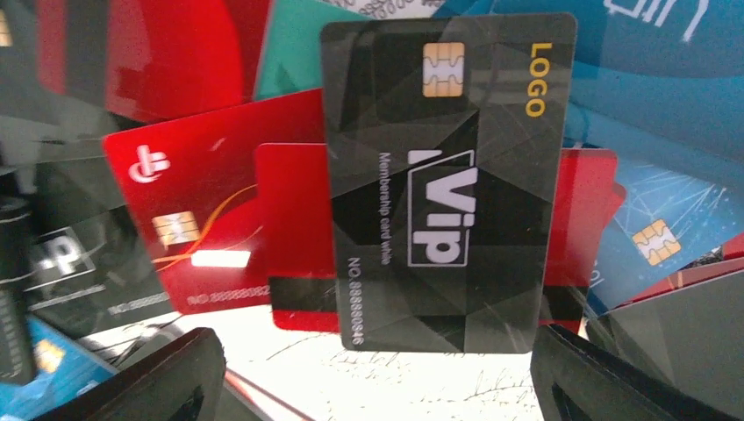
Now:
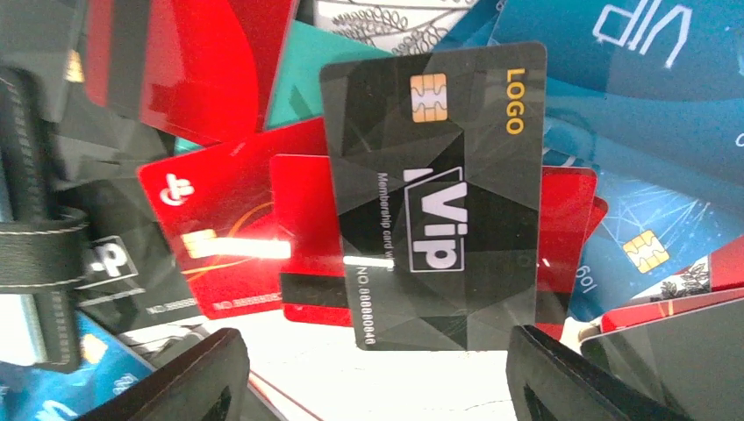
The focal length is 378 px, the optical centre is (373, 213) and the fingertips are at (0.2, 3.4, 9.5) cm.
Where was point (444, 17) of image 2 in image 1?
out of view
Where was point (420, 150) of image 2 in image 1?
[429, 129]
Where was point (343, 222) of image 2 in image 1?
[336, 206]
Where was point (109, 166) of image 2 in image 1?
[53, 146]
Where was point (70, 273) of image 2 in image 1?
[15, 271]
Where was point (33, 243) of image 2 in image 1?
out of view
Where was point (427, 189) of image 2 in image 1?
[433, 174]
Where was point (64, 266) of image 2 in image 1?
[7, 263]
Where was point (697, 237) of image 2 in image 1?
[710, 226]
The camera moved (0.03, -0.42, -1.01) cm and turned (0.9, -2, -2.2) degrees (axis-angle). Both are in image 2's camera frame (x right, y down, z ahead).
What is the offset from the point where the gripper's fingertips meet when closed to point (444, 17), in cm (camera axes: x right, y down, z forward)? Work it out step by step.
Match in image 1: out of view, so can't triangulate
Depth ≈ 9.5 cm
Right of the camera = (x − centre x) × depth ÷ focal length = (444 − 373) × 9.5 ÷ 378 = 1.8 cm
Down from the camera = (y − centre y) × depth ÷ focal length = (17 − 213) × 9.5 ÷ 378 = -4.9 cm
From the fingertips = (right, down, depth) − fingertips = (1.8, -4.9, 9.5) − (0.2, 3.4, 9.5) = (1.6, -8.3, 0.0) cm
Between the fingers? no
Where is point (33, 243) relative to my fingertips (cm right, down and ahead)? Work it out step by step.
Match in image 1: out of view, so can't triangulate
Depth ≈ 10.3 cm
Right of the camera = (x − centre x) × depth ÷ focal length = (33 − 373) × 10.3 ÷ 378 = -9.3 cm
Down from the camera = (y − centre y) × depth ÷ focal length = (243 − 213) × 10.3 ÷ 378 = 0.8 cm
From the fingertips = (right, down, depth) − fingertips = (-9.3, 0.8, 10.3) − (0.2, 3.4, 9.5) = (-9.5, -2.6, 0.8) cm
Between the fingers? no
